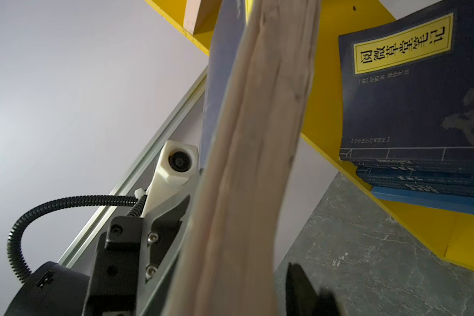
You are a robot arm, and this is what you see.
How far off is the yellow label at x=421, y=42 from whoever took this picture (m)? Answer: 0.234 m
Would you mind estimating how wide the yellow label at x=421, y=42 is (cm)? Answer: 2.9 cm
